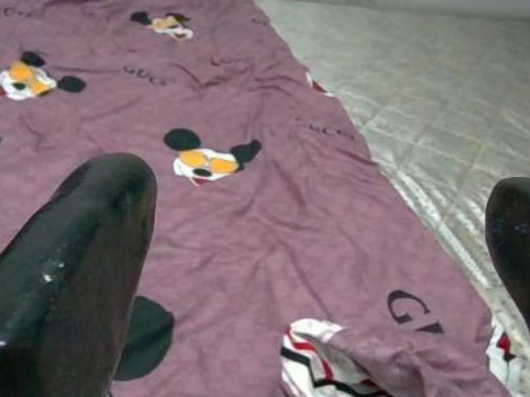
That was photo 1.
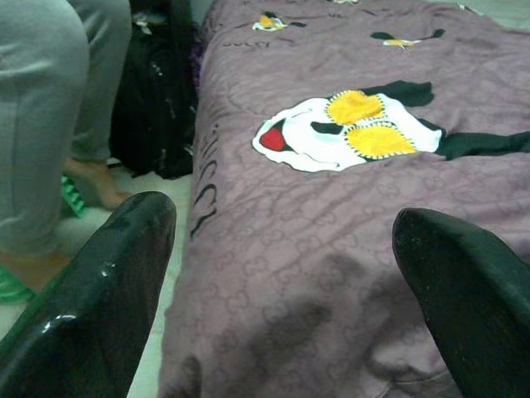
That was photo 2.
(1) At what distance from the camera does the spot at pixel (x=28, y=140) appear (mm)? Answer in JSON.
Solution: {"result_mm": 496}
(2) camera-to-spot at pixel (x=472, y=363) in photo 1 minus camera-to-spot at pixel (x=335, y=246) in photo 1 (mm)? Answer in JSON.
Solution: {"result_mm": -188}
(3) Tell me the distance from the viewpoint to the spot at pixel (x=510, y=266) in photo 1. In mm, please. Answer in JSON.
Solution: {"result_mm": 94}
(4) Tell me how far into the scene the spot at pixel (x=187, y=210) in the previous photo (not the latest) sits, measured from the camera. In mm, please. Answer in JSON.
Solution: {"result_mm": 658}
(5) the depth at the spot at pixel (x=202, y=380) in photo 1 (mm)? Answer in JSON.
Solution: {"result_mm": 475}
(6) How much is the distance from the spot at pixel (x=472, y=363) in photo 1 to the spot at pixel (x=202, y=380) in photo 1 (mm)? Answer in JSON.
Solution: {"result_mm": 228}
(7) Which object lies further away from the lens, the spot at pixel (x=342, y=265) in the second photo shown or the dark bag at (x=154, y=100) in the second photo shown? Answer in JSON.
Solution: {"result": "dark bag at (x=154, y=100) in the second photo shown"}
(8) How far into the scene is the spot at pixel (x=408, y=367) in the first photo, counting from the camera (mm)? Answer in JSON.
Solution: {"result_mm": 418}
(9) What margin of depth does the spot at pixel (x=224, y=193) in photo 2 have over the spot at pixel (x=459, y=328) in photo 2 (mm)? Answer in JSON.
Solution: {"result_mm": 244}
